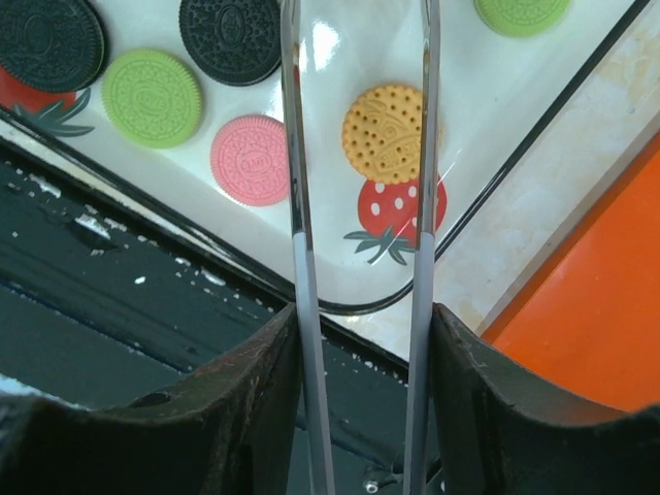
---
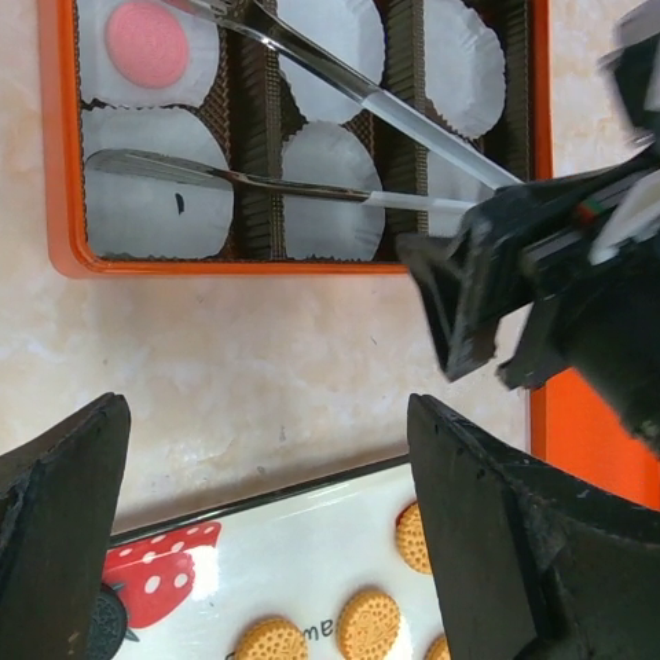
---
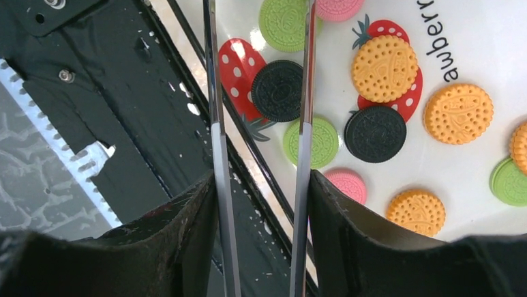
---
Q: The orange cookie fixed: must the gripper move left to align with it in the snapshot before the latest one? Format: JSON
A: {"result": false}
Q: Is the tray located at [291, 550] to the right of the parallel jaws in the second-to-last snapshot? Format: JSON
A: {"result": true}
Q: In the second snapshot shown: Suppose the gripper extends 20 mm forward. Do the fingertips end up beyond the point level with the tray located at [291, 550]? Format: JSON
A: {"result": false}
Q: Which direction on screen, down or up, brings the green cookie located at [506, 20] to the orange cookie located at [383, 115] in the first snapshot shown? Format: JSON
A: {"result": "down"}
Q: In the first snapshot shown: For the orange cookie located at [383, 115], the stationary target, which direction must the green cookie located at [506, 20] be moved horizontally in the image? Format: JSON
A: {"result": "left"}
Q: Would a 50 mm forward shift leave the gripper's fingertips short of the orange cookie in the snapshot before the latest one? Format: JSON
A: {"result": false}
